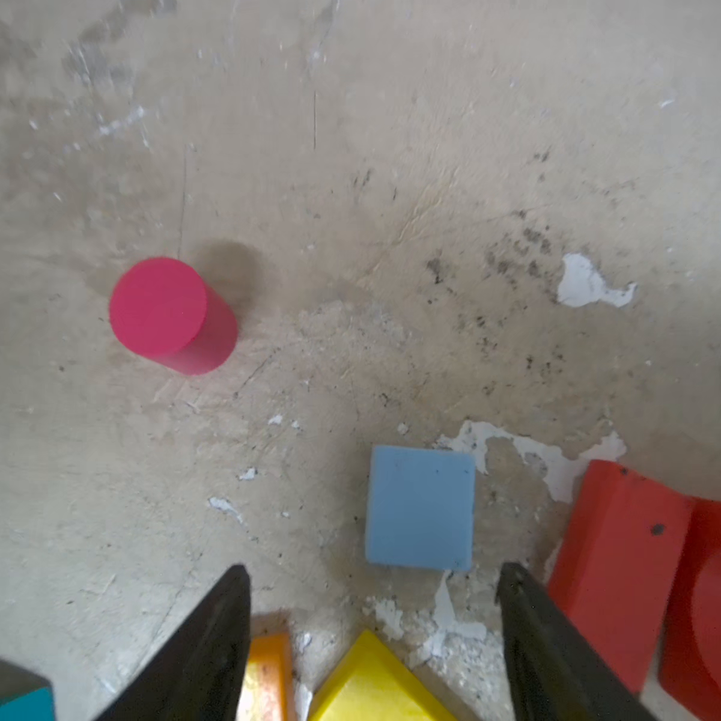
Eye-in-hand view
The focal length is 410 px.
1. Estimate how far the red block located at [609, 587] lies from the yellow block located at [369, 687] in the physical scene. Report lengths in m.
roughly 0.080 metres
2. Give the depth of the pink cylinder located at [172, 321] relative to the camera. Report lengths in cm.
I'd say 12.2 centimetres.
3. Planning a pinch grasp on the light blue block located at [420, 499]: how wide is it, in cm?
Just about 3.0 centimetres.
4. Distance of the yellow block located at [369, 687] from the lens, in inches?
Maybe 4.8 inches.
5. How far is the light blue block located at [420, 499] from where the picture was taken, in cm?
Around 11.8 centimetres.
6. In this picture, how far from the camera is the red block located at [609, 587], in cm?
12.8 centimetres, roughly.
